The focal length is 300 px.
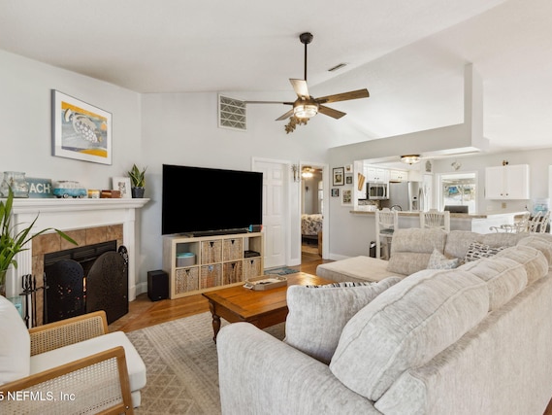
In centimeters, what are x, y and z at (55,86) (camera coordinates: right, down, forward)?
(-204, -112, 278)

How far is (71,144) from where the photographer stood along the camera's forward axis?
114 inches

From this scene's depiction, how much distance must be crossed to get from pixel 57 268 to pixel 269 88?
3352mm

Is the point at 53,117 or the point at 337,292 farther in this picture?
the point at 53,117

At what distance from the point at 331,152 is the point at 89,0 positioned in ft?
16.1

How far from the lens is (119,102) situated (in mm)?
3533

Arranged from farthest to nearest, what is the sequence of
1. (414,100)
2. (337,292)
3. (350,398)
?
(414,100), (337,292), (350,398)

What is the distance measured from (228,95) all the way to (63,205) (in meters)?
2.95

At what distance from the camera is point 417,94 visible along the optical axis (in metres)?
4.75

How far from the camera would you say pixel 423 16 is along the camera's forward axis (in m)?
2.59

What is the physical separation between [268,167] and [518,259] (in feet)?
13.6

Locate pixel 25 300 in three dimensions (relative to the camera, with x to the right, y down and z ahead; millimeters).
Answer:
(-1983, 738, 2380)

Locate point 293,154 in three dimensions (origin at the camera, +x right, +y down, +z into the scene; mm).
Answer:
(331, -1006, 5626)

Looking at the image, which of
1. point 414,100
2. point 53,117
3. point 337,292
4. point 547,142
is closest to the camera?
point 337,292

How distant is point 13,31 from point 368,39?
2.90 metres

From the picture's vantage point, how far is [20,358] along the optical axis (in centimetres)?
129

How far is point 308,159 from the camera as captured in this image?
587 centimetres

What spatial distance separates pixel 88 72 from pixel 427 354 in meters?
3.63

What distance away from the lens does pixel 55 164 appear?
2789 mm

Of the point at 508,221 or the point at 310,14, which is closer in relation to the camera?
the point at 310,14

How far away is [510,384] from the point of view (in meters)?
1.16

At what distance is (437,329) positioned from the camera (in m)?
0.85

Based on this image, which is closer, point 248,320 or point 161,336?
point 248,320
